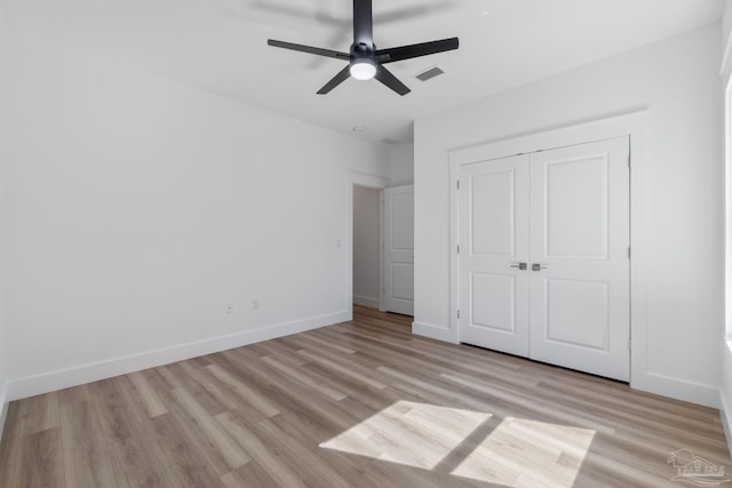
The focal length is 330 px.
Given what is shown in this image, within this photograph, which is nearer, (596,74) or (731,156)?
(731,156)

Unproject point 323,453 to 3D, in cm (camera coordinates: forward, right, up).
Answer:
(194, -25, -122)

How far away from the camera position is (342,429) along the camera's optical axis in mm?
2191

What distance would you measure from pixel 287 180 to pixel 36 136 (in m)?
2.36

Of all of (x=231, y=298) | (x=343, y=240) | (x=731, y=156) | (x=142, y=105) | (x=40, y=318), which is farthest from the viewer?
(x=343, y=240)

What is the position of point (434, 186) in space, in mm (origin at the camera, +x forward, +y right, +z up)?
(4215, 862, 725)

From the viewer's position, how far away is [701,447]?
200 centimetres

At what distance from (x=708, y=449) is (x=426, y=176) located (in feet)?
11.1

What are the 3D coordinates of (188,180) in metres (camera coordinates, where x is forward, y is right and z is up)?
(3.53, -1.89, 0.68)

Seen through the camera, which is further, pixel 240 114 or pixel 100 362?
pixel 240 114

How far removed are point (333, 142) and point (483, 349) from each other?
345 cm

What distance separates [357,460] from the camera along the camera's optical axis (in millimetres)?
1879

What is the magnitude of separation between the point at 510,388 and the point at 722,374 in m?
1.45

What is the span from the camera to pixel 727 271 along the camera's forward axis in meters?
2.25

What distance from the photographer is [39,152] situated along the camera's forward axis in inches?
106

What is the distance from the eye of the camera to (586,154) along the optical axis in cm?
304

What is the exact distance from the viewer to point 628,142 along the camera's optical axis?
2820 mm

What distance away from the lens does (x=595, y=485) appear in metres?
1.68

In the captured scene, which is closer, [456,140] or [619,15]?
[619,15]

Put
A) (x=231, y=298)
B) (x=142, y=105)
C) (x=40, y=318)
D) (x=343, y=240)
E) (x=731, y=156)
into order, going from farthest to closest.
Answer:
(x=343, y=240), (x=231, y=298), (x=142, y=105), (x=40, y=318), (x=731, y=156)

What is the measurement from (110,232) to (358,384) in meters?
2.63

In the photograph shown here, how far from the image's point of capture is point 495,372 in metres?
3.14

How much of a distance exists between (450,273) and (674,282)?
2.01m
